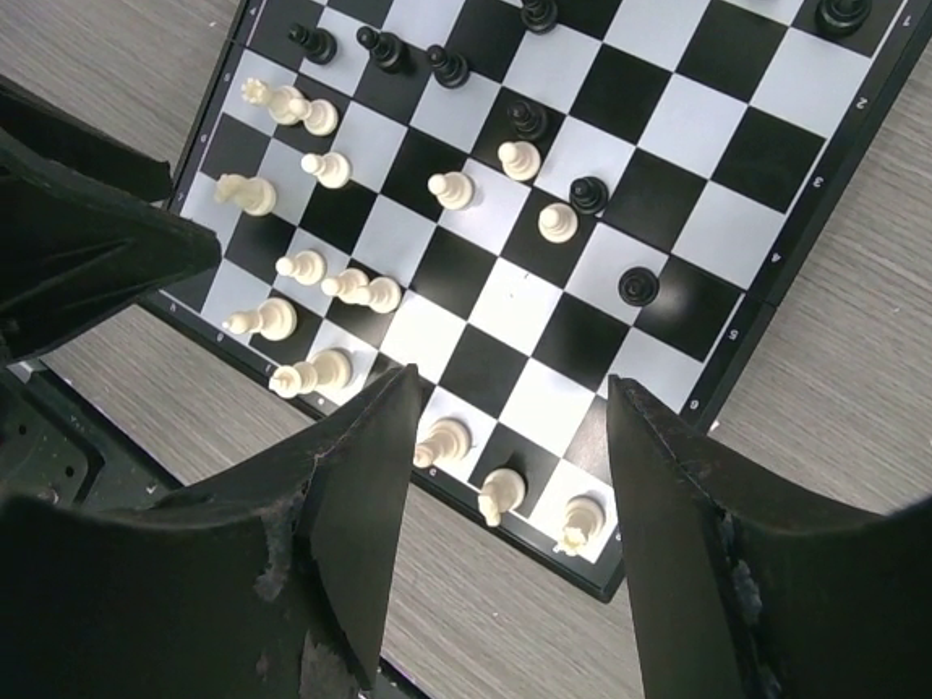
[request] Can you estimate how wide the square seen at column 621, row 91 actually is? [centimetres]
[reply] approx. 3.0cm
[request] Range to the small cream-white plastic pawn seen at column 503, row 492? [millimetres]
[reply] approx. 256mm
